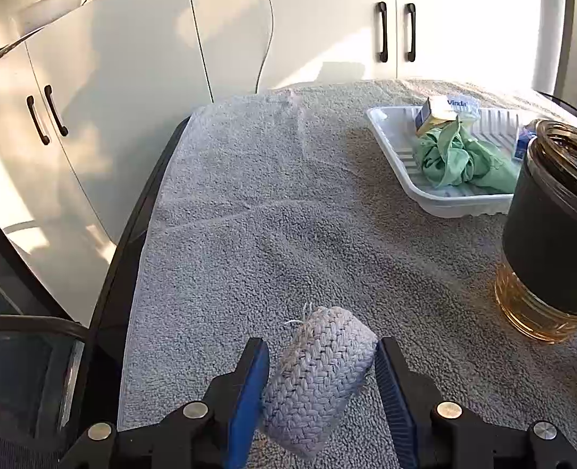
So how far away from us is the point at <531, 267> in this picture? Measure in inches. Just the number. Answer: 5.0
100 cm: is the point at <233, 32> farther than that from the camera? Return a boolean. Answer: false
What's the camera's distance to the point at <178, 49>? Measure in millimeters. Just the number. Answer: 537
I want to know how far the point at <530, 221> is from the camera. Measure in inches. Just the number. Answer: 4.9
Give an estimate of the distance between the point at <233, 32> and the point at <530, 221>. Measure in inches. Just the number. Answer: 23.3
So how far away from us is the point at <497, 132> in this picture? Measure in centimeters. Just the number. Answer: 34.5
